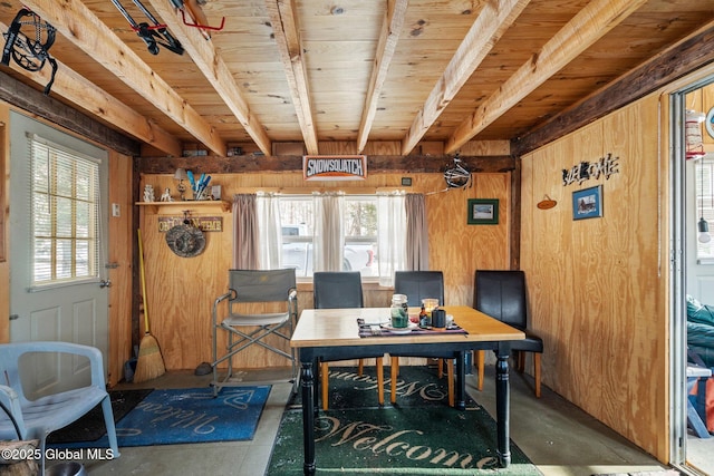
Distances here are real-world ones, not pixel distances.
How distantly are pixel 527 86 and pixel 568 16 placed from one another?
0.40 metres

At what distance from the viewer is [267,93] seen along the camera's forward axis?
2398 mm

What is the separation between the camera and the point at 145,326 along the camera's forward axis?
10.9 feet

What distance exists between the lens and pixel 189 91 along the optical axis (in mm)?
2359

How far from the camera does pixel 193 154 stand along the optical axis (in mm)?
3467

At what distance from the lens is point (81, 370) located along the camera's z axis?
271 cm

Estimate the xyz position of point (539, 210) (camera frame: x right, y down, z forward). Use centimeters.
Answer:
(166, -25, 308)

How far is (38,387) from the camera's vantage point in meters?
2.29

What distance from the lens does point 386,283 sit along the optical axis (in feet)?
11.2

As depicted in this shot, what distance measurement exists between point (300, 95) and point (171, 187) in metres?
2.07

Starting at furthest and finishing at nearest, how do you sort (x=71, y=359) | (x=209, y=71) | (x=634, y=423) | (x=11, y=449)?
(x=71, y=359) → (x=634, y=423) → (x=209, y=71) → (x=11, y=449)

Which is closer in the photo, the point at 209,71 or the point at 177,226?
the point at 209,71

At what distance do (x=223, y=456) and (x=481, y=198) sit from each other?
307 centimetres

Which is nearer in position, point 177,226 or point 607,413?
point 607,413

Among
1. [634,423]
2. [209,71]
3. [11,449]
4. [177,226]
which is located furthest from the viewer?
[177,226]

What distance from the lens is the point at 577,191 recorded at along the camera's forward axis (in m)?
2.60

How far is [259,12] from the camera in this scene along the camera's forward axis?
1.56 m

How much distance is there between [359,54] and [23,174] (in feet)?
7.54

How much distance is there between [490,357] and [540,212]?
1.55m

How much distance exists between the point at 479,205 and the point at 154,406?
3.38 metres

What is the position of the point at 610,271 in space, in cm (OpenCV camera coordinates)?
(171, 23, 229)

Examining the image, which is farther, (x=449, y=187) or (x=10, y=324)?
(x=449, y=187)

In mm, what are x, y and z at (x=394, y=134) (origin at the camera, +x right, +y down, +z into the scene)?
(367, -1018, 3326)
